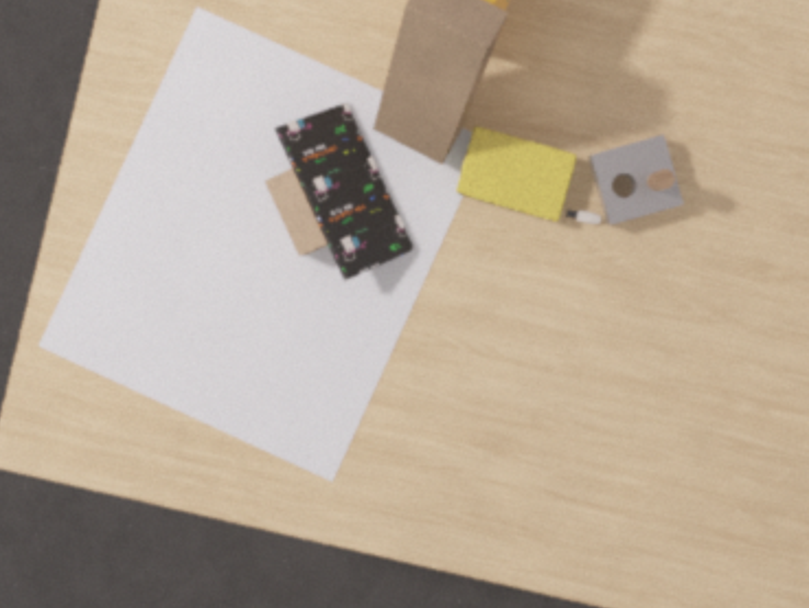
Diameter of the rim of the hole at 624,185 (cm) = 2.7 cm
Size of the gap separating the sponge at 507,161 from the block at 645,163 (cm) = 1.5 cm
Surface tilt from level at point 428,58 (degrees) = 62 deg
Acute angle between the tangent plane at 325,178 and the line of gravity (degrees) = 58 deg
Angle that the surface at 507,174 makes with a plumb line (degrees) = 90 deg
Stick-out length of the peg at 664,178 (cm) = 5.2 cm
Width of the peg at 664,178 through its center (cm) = 2.0 cm
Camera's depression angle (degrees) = 85 deg
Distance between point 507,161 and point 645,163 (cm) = 14.6 cm
